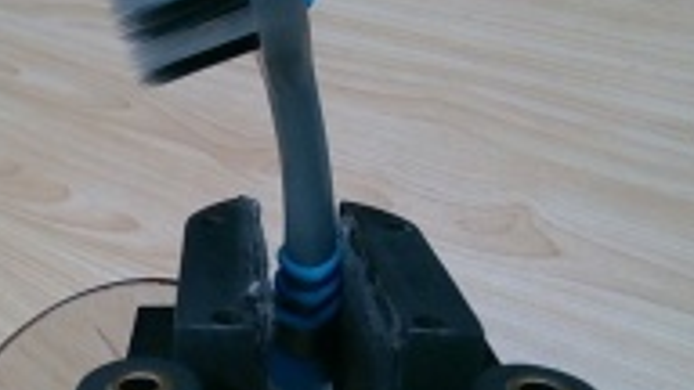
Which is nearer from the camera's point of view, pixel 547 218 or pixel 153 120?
pixel 547 218

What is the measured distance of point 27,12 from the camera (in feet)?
1.654

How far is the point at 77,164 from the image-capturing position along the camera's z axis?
381 millimetres

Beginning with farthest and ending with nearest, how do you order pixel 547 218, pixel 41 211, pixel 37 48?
pixel 37 48 > pixel 41 211 > pixel 547 218

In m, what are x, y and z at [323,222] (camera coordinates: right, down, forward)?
(-0.003, 0.003, 0.093)

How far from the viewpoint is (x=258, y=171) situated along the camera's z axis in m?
0.354

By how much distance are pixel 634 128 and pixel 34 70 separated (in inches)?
12.82

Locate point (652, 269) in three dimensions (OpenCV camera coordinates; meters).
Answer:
(0.102, 0.026, 0.283)

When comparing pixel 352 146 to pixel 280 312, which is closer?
pixel 280 312

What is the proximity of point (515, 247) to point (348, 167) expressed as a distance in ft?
0.267

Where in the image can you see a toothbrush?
(287,196)

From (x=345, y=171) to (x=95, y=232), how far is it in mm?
115

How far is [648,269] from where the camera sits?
283 mm

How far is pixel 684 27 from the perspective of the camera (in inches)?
14.47

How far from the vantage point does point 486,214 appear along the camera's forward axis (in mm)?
312

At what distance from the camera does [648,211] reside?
301 millimetres

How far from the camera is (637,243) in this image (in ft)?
0.958

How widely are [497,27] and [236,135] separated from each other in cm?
13.4
